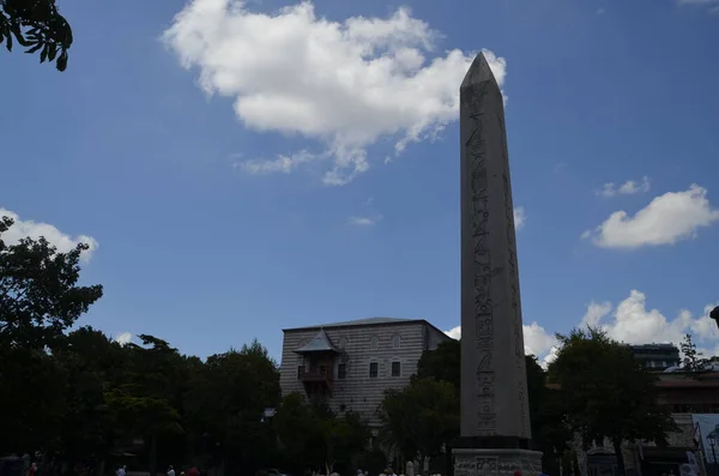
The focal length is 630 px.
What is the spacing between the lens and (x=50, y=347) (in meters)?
17.0

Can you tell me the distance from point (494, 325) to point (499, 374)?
99 centimetres

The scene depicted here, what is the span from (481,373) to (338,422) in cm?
3074

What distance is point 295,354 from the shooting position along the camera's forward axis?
5122cm

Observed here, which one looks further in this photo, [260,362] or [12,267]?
[260,362]

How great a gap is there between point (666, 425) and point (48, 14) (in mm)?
34255

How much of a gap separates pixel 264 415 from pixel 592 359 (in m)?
20.3

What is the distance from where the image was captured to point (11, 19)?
568cm

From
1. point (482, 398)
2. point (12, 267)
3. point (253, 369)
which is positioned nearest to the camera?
point (482, 398)

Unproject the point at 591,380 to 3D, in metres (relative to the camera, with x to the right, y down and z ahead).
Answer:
(12.12, 7.46, 33.00)

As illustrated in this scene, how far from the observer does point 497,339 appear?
40.9ft

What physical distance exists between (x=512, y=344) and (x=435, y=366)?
2778cm

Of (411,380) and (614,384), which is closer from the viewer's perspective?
(614,384)

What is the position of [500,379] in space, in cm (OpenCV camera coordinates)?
(271, 272, 1214)

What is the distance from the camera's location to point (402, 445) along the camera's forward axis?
36.4 metres

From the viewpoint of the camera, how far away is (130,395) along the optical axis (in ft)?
111

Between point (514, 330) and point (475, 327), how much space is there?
782mm

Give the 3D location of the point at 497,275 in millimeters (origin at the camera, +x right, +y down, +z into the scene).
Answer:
(2849, 765, 12992)

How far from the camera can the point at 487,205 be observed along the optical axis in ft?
45.0

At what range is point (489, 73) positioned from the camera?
594 inches

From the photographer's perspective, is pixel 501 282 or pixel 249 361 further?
pixel 249 361

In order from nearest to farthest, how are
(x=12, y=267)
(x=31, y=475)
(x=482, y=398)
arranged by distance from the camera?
1. (x=482, y=398)
2. (x=12, y=267)
3. (x=31, y=475)

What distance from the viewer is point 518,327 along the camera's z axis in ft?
42.9
